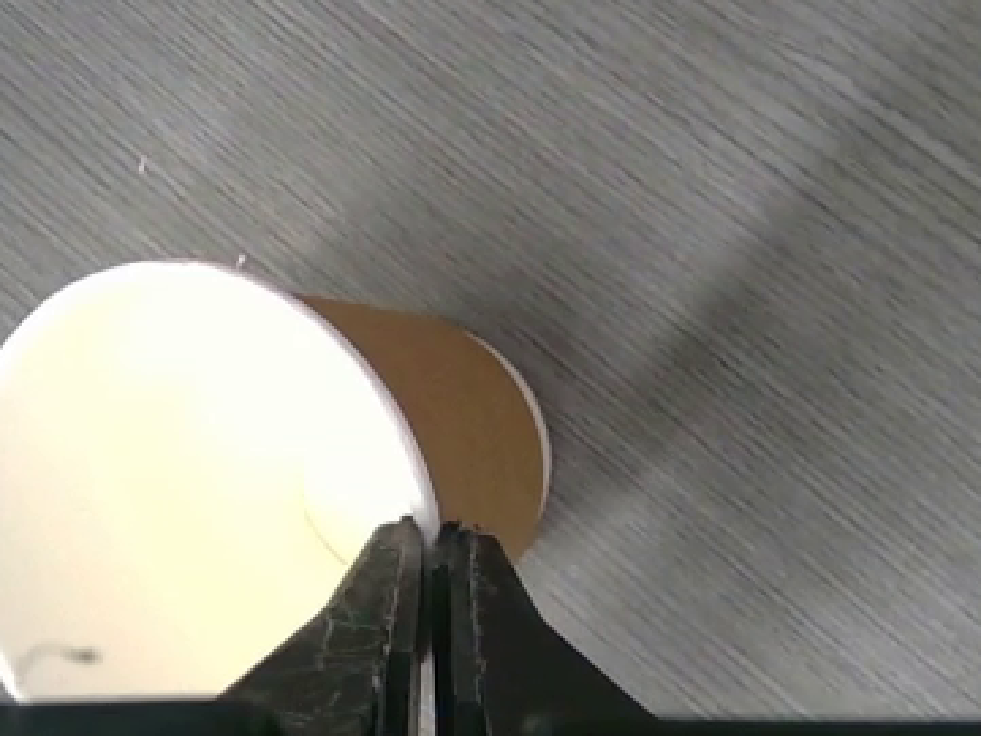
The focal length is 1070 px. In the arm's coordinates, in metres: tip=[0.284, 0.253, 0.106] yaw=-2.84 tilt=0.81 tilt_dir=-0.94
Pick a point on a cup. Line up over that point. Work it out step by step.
Cup: pixel (194, 435)
Going straight down, the gripper lands at: (510, 514)
Offset right in the image ~ -0.055 m
Offset up in the image ~ 0.013 m
Image right, in the arm's axes = (cos(yaw), sin(yaw)) = (cos(-2.84), sin(-2.84)) = (-0.955, -0.297)
Image up, in the arm's axes = (-sin(yaw), cos(yaw)) = (0.297, -0.955)
Move = offset right * image right + offset up * image up = -0.055 * (-0.955, -0.297) + 0.013 * (0.297, -0.955) = (0.056, 0.004) m
Target = tip + move = (0.284, 0.253) + (0.056, 0.004) = (0.340, 0.257) m
Distance to move = sqrt(0.056**2 + 0.004**2) = 0.056 m
Lined up before moving (within 0.02 m)? 0.056 >= 0.02, so no
